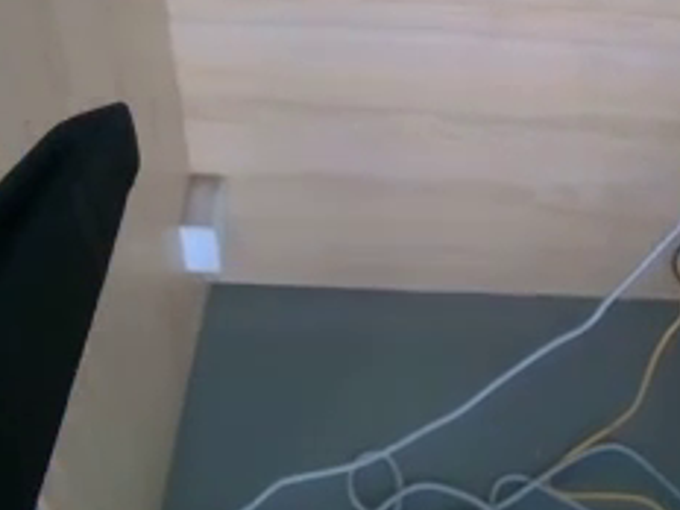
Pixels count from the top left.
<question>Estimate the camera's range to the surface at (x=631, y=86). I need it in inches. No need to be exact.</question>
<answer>Somewhere near 40 in.</answer>
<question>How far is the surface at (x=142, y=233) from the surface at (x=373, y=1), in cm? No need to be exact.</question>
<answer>About 32 cm.</answer>
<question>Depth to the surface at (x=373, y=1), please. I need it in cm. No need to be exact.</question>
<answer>Looks like 97 cm.</answer>
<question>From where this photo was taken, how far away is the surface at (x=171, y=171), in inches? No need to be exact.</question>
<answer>Close to 42 in.</answer>
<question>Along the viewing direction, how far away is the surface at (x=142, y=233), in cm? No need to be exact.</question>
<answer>I'd say 97 cm.</answer>
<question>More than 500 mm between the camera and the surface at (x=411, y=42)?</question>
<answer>yes</answer>
